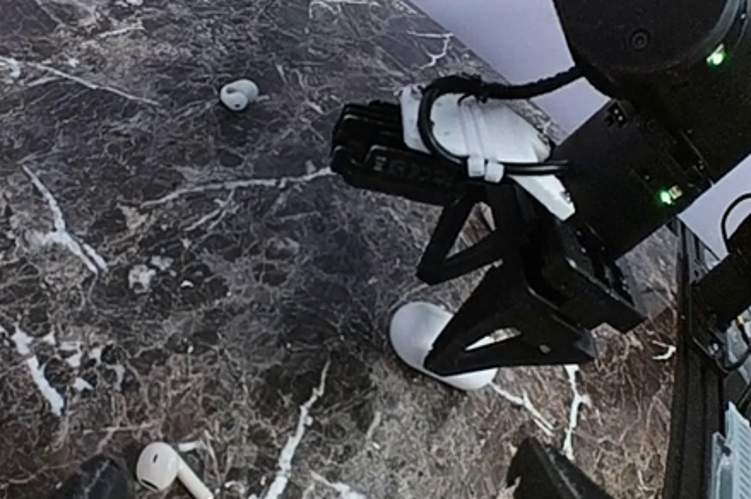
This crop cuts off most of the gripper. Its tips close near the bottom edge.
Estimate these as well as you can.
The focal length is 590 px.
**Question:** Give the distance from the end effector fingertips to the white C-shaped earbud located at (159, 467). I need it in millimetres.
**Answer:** Approximately 124 millimetres.

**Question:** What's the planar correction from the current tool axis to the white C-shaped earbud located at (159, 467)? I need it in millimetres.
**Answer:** Left: 57 millimetres and down: 86 millimetres.

